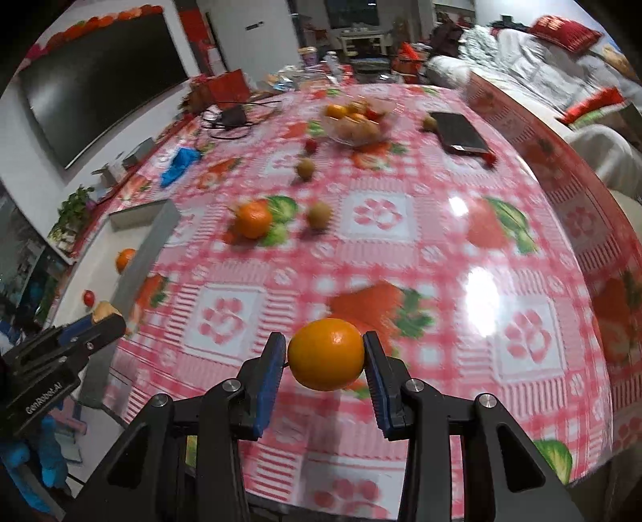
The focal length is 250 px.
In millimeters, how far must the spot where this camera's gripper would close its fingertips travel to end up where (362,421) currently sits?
59

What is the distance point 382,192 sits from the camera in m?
0.248

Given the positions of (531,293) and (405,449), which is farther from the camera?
(531,293)

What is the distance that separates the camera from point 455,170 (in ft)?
0.835

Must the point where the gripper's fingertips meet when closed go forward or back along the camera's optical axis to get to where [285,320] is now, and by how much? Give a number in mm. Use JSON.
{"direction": "forward", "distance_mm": 55}

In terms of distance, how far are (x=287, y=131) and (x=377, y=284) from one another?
0.351 m

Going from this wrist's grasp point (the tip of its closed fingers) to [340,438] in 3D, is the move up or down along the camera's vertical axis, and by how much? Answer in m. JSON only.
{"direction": "down", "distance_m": 0.065}

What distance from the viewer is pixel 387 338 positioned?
161 millimetres

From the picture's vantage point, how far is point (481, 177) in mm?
241

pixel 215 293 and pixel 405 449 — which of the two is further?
pixel 215 293

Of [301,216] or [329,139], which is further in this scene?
[329,139]

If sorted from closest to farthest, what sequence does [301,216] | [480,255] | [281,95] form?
[480,255], [301,216], [281,95]

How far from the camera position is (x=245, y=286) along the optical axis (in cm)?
21.0

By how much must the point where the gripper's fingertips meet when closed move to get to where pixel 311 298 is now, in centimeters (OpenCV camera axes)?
(-1.1, -1.8, 6.1)

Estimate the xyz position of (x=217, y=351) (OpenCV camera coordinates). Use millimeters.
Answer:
(-84, 61, 178)

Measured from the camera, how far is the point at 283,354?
0.107 m

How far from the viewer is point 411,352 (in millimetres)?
153

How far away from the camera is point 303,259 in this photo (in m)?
0.214

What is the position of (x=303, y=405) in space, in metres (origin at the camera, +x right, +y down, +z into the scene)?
(-0.013, 0.085, 0.144)

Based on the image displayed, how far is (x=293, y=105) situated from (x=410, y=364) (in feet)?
1.986

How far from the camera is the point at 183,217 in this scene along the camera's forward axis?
0.299m

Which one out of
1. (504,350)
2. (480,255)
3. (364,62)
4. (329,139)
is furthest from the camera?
(364,62)

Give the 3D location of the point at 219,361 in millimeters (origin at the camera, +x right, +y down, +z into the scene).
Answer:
(-81, 68, 172)

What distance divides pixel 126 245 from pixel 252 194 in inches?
8.91

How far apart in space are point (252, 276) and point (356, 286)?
93 millimetres

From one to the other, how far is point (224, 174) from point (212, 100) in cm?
228.3

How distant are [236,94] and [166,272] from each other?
280.4 cm
